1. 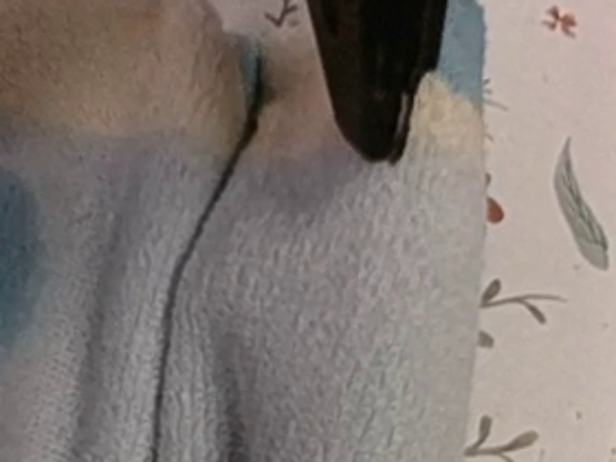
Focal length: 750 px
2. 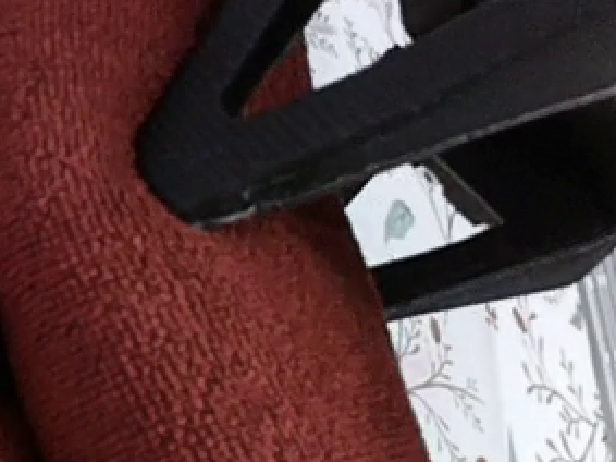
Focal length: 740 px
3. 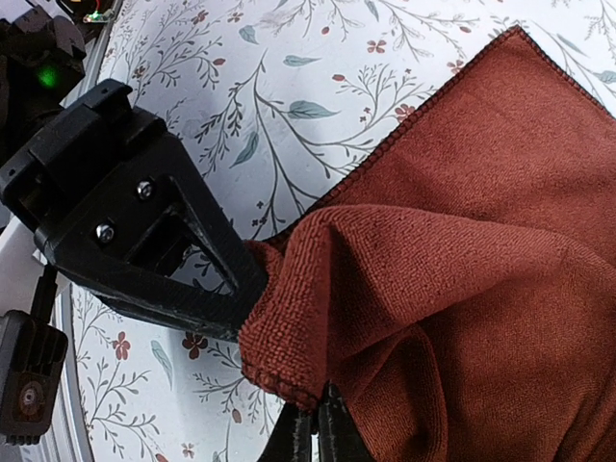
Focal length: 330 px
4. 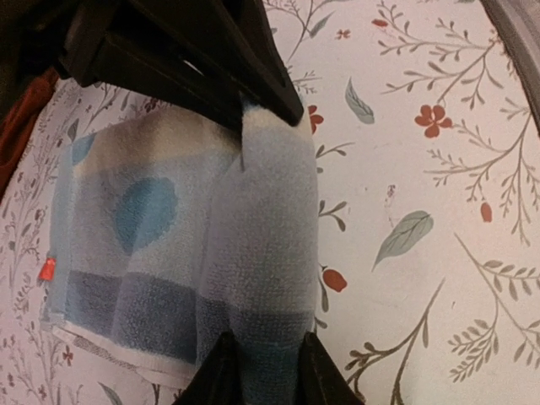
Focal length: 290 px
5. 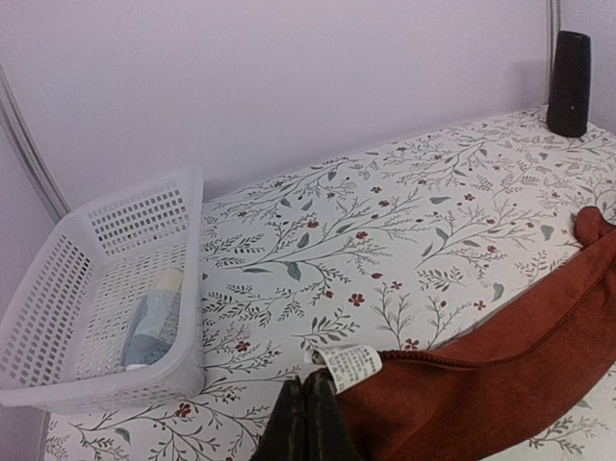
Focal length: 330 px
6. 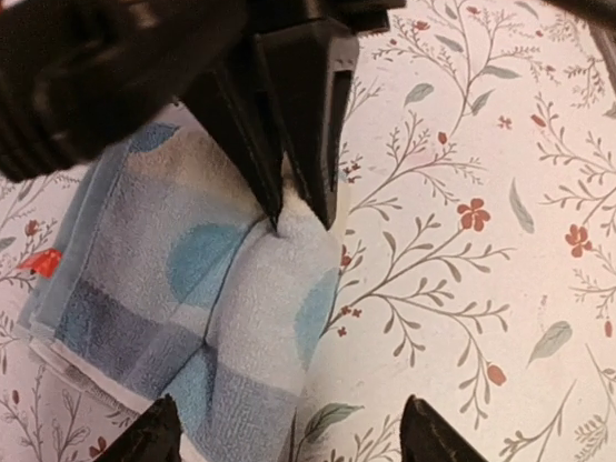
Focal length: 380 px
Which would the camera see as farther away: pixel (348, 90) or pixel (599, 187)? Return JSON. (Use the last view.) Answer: {"estimate": "pixel (599, 187)"}
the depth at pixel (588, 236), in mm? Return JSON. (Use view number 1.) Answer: {"estimate_mm": 151}
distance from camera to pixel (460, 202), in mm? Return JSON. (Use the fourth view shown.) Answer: {"estimate_mm": 100}
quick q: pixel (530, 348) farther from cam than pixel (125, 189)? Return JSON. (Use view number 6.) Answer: {"estimate": false}
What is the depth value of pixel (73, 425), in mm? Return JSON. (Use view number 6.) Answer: {"estimate_mm": 145}
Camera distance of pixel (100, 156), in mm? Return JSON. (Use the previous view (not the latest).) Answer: {"estimate_mm": 501}
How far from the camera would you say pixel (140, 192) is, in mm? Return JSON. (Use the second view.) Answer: {"estimate_mm": 93}
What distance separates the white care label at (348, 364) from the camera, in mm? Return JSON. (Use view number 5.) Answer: {"estimate_mm": 98}
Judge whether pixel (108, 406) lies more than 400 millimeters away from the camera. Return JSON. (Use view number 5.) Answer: {"estimate": false}
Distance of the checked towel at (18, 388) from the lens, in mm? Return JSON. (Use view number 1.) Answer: {"estimate_mm": 97}
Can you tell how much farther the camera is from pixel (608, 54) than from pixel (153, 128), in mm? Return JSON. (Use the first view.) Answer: {"estimate_mm": 65}
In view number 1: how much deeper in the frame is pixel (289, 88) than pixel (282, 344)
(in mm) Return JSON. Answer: {"estimate_mm": 29}
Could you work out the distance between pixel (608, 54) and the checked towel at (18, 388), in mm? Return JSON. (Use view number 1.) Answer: {"estimate_mm": 160}
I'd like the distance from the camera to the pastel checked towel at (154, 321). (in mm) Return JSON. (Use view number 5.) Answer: {"estimate_mm": 282}
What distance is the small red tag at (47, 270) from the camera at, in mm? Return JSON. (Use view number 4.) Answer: {"estimate_mm": 167}
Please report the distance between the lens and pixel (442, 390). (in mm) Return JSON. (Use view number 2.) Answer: {"estimate_mm": 205}
